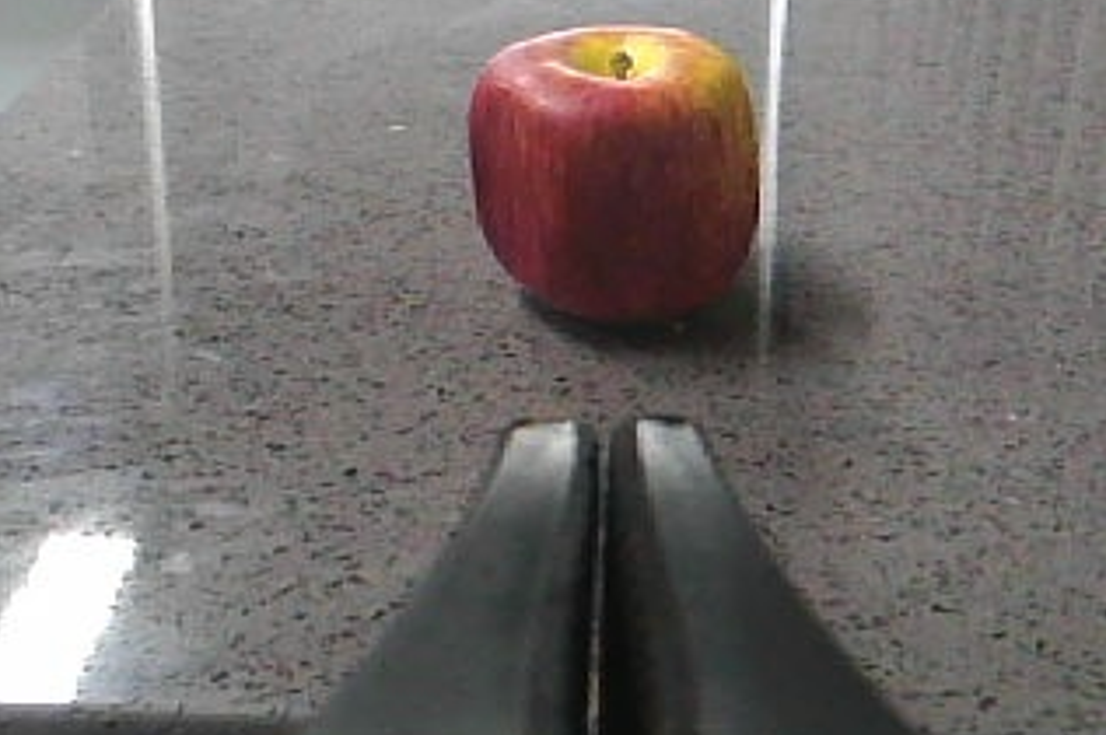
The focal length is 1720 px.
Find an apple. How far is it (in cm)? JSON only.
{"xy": [614, 134], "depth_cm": 39.0}
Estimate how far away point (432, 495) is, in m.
0.348
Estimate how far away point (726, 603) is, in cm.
9.3
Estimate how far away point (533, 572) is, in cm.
9.5
